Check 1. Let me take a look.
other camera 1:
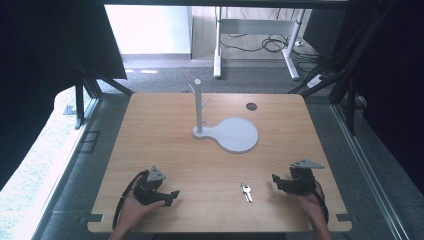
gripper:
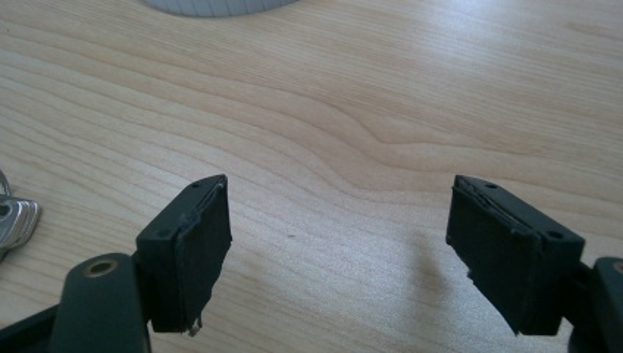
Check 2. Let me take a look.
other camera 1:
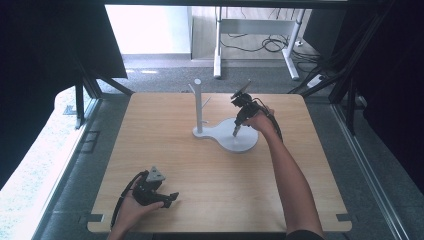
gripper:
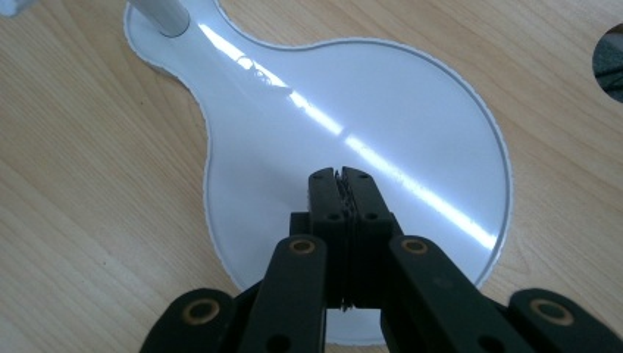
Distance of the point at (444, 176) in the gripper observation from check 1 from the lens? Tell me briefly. Roughly 131 mm.
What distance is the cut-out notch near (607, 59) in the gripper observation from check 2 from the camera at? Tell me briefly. Somewhere near 182 mm.
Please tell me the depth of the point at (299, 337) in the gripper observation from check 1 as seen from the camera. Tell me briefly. Looks like 106 mm.
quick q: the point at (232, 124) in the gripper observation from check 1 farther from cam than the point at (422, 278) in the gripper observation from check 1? yes
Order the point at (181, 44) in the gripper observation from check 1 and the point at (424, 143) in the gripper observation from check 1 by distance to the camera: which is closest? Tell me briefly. The point at (424, 143) in the gripper observation from check 1, it seems.
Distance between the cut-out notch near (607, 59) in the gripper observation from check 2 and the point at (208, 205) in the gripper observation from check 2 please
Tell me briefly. Looks like 242 mm.
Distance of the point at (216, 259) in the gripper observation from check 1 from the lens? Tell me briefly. About 84 mm from the camera.
